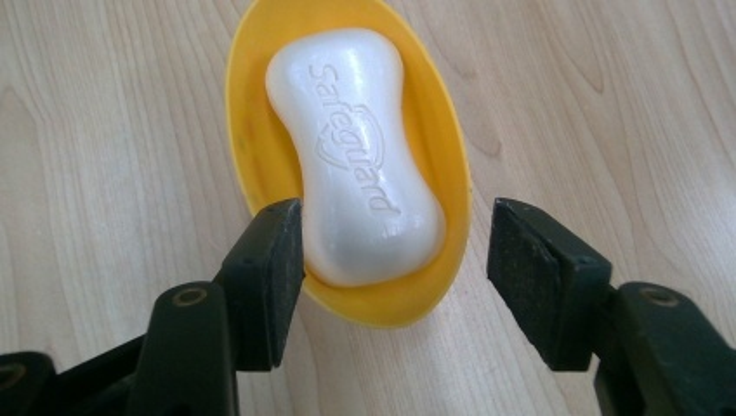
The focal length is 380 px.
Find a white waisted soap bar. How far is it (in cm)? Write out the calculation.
Position in the image: (374, 219)
Opposite edges: (327, 31), (384, 280)
Span in the image = √((384 − 327)² + (280 − 31)²) = 255 px
Physical span ≈ 9.1 cm
Distance = focal length × physical span ÷ span in the image = 380 × 9.1 ÷ 255 = 13.6 cm
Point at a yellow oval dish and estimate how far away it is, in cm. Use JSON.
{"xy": [387, 304], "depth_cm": 12.7}
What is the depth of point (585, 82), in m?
0.19
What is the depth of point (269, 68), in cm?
13.8
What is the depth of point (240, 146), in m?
0.13
